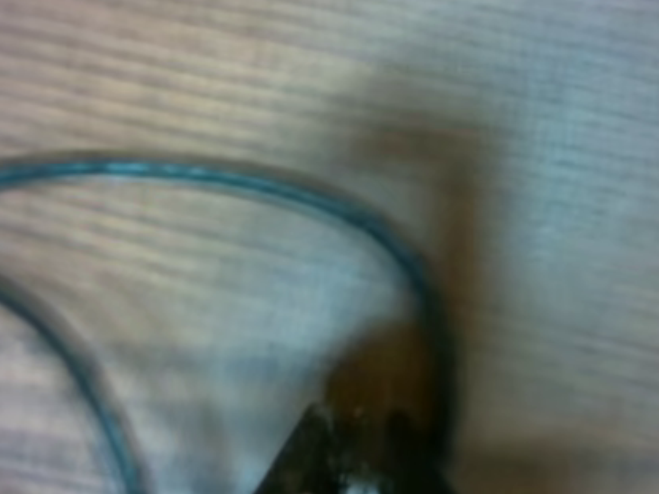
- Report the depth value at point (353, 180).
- Somewhere near 9.8 centimetres.
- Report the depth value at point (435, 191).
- Somewhere near 9.5 centimetres.
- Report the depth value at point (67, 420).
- Somewhere near 11.2 centimetres.
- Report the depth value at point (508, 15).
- Somewhere near 9.0 centimetres.
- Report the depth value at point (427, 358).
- Somewhere near 9.7 centimetres.
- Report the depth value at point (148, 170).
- Somewhere near 10.4 centimetres.
